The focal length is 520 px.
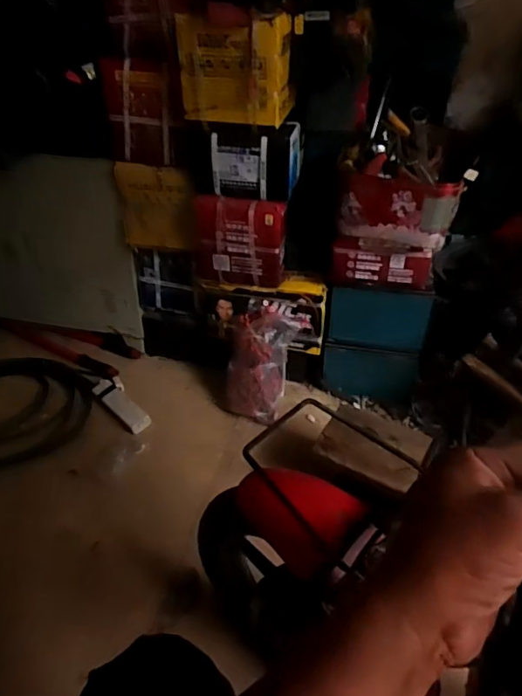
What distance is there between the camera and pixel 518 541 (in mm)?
242

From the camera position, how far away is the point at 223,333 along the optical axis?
4.557ft

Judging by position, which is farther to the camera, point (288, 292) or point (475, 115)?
point (475, 115)

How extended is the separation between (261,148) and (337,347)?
51.2 cm

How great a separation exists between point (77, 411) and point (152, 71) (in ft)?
2.656

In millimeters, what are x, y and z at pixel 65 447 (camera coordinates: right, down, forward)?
(-466, 238, 1239)

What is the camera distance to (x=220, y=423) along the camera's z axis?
129.3cm

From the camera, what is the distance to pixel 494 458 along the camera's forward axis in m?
0.289

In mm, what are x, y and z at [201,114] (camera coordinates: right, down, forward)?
(-122, -474, 1080)

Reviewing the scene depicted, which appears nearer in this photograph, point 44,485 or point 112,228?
point 44,485

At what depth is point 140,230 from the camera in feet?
4.162

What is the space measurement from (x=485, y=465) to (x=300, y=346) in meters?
1.050

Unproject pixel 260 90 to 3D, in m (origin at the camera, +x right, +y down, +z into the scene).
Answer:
(-0.001, -0.486, 1.005)

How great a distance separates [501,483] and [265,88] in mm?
925

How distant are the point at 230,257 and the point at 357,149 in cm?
36.3

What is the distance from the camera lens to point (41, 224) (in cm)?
154.5

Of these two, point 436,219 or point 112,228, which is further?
point 112,228

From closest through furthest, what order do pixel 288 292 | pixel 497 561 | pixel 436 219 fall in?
pixel 497 561, pixel 436 219, pixel 288 292

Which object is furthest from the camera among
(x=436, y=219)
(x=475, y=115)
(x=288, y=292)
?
(x=475, y=115)

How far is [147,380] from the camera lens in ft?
4.559

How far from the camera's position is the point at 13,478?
1.105 m

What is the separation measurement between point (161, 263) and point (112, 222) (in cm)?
20.6

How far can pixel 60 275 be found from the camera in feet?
5.199
